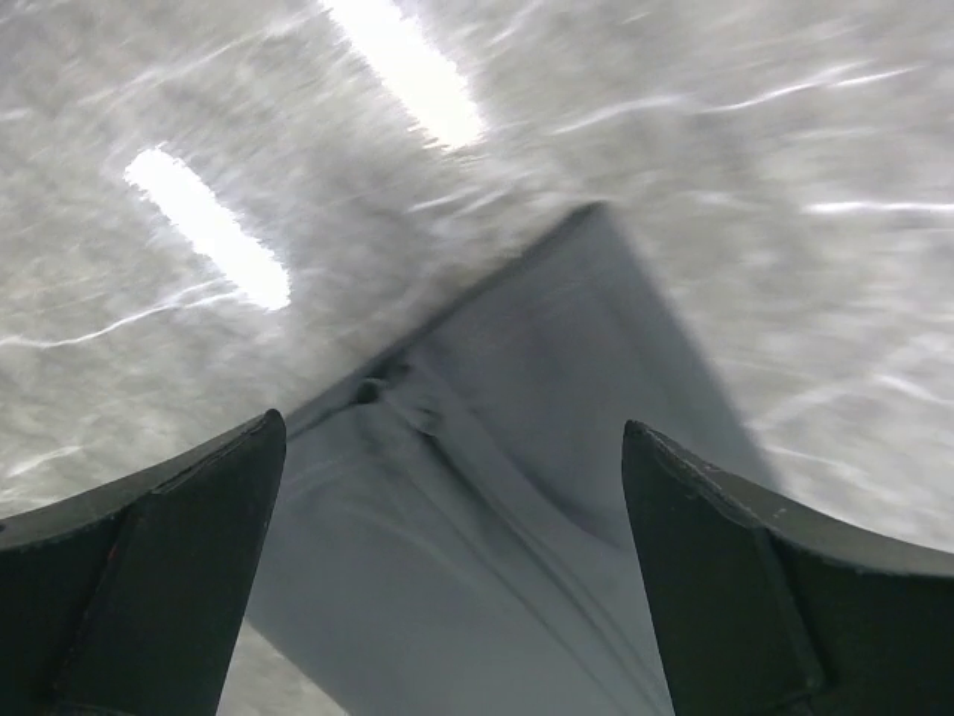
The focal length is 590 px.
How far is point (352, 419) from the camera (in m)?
0.220
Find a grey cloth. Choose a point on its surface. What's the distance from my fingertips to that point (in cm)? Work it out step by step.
Where the fingertips would meet: pixel (451, 431), depth ≈ 14.9 cm
Grey cloth: pixel (449, 570), depth ≈ 24.7 cm
Ahead = object depth - fingertip depth = 24.7 - 14.9 = 9.8 cm
Right of the fingertips ≈ -0.5 cm
Down from the fingertips ≈ 7.1 cm
Distance = sqrt(ahead^2 + right^2 + down^2) = sqrt(9.8^2 + (-0.5)^2 + 7.1^2) = 12.1 cm
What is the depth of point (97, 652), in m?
0.077
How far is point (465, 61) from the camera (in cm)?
18.7
